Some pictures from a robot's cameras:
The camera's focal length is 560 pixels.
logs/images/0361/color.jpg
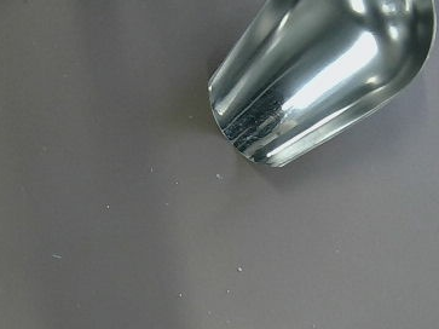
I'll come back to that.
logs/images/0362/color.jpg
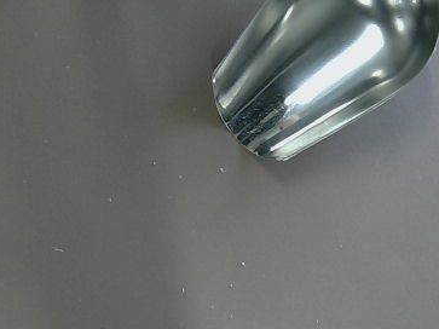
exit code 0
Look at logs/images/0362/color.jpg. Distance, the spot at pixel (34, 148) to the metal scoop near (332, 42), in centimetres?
20.2 cm
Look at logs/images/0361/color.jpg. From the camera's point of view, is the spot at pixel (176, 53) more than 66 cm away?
no
